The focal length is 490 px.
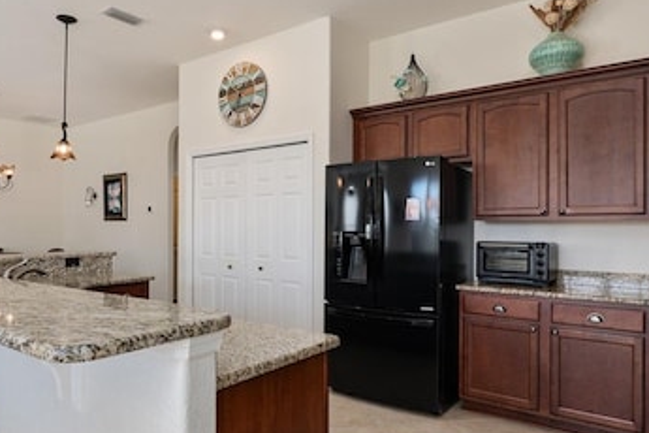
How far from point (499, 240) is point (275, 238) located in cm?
174

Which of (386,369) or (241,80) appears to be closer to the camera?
(386,369)

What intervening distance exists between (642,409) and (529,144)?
5.48ft

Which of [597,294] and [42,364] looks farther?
[597,294]

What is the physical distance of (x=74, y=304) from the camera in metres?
1.32

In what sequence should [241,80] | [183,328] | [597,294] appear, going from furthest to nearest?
1. [241,80]
2. [597,294]
3. [183,328]

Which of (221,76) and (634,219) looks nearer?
(634,219)

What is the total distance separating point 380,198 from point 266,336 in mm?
1983

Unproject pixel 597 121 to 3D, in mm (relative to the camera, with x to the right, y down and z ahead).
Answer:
(1639, -575, 3202)

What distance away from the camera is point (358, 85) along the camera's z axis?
14.0 feet

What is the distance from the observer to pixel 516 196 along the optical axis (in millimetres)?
3442

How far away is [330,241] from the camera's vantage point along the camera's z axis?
3665 mm

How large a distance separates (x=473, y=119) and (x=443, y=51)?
2.67ft

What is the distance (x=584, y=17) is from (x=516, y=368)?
239 centimetres

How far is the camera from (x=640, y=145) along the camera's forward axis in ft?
10.1

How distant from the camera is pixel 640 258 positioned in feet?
11.0

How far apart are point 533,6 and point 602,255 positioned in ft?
5.81

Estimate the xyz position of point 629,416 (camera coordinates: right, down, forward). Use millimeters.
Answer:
(1668, 1117, 2895)

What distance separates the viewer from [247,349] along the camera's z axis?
144 cm

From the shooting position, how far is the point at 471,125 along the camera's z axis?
11.8 feet

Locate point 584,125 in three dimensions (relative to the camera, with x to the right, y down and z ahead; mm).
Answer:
(1580, -559, 3237)

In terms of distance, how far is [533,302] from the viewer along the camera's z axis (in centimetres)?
314

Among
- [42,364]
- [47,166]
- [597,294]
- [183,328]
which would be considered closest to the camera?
[183,328]
